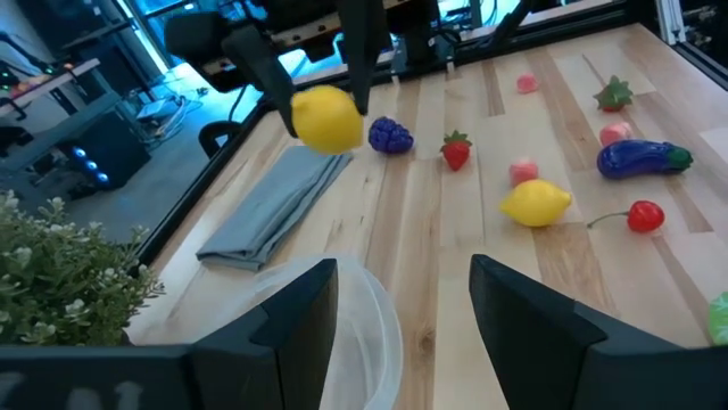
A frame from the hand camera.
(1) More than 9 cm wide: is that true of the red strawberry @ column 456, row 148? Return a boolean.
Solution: false
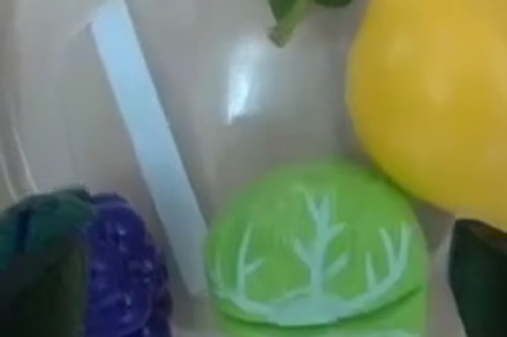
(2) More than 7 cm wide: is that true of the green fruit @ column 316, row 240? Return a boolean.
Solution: false
